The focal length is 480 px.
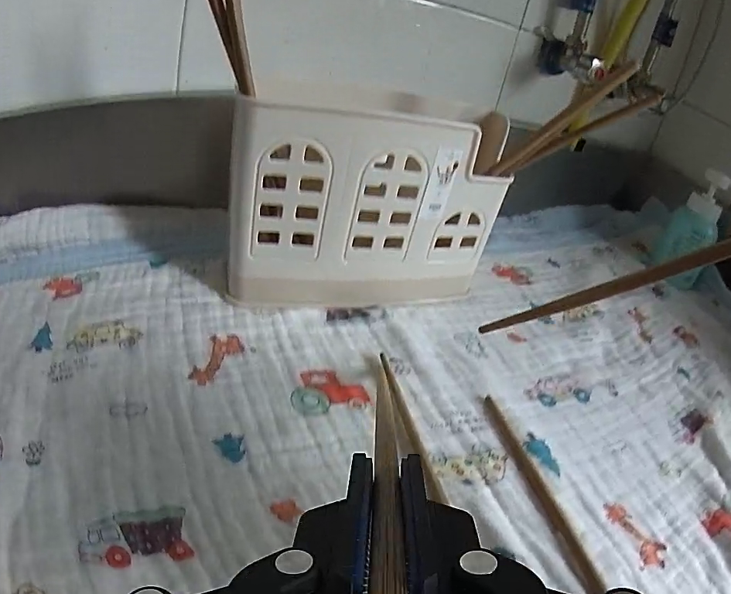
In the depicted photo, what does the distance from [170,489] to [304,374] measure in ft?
0.35

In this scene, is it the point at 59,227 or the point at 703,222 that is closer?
the point at 59,227

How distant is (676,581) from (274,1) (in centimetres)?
50.3

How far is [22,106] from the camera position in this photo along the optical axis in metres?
0.30

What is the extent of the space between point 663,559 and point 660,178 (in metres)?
0.59

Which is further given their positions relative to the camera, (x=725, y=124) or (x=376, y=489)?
(x=725, y=124)

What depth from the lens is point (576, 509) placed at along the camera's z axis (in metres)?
0.23

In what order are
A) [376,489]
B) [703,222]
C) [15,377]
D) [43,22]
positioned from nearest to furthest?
[376,489], [15,377], [43,22], [703,222]

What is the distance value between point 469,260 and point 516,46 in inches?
10.82

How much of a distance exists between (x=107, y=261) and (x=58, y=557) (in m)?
0.23

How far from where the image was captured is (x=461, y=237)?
34.0cm

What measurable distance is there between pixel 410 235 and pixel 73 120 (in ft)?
0.92

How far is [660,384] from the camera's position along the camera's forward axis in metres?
0.34

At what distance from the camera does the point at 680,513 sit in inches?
9.09

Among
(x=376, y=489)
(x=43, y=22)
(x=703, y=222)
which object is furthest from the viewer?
(x=703, y=222)

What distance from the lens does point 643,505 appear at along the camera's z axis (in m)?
0.23

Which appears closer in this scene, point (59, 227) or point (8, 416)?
point (8, 416)

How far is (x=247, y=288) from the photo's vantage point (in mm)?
317

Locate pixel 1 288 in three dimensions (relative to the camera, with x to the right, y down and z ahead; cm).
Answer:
(-27.6, -1.5, 28.3)

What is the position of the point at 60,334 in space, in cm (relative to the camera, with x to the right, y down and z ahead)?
(-19.8, 1.9, 26.3)

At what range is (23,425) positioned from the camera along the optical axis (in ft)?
0.67

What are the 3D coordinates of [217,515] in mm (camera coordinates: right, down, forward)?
(-69, 98, 194)

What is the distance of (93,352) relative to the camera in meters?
0.26
